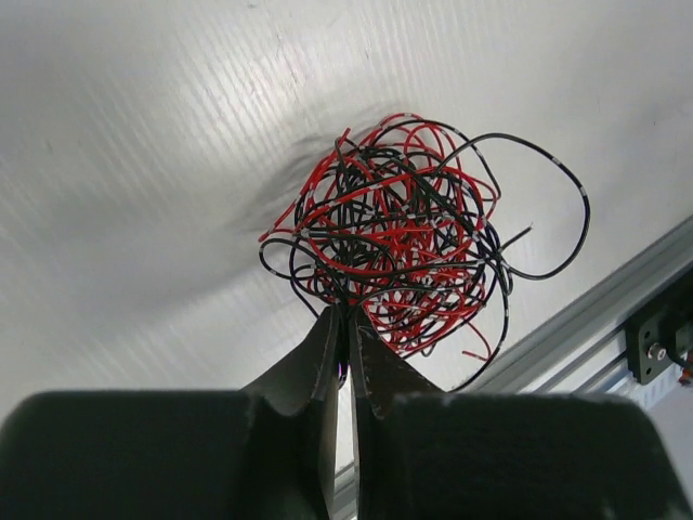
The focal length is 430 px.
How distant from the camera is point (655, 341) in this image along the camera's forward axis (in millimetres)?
332

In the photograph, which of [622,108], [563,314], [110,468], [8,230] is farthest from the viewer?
[563,314]

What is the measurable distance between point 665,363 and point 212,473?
0.42 m

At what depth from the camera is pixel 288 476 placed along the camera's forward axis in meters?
0.06

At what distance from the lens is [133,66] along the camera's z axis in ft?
0.46

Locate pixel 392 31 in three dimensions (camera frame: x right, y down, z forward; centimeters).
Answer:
(1.8, -9.6, 17.2)

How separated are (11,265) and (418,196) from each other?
150 millimetres

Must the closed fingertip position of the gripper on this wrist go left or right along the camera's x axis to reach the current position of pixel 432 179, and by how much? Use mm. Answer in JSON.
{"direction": "right", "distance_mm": 38}

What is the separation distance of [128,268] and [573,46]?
0.763 ft

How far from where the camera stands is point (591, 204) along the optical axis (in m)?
0.26

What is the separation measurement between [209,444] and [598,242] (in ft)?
0.97

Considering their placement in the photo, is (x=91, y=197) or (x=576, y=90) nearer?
(x=91, y=197)

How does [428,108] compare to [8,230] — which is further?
[428,108]

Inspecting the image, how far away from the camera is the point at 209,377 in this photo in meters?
0.19

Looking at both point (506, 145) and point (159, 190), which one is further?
point (506, 145)

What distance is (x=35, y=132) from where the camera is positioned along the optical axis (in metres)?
0.14

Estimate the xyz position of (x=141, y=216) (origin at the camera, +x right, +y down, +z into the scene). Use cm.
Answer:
(-7.6, -1.9, 15.5)

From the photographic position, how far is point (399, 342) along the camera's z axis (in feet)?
0.61

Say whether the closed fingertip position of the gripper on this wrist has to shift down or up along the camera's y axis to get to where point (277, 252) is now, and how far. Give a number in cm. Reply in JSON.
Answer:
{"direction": "up", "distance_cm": 2.3}

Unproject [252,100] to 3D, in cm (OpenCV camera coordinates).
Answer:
(-3.6, -6.2, 15.9)

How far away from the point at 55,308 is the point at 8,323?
15 millimetres

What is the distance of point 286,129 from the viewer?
167 millimetres

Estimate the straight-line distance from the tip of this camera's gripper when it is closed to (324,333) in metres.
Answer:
0.03

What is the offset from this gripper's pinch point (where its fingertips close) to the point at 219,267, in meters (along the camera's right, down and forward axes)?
(-0.051, -0.017, 0.024)

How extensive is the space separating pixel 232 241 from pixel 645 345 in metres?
0.33

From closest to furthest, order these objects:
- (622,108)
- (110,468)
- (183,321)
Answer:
(110,468) → (183,321) → (622,108)

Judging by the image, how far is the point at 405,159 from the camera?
18.3cm
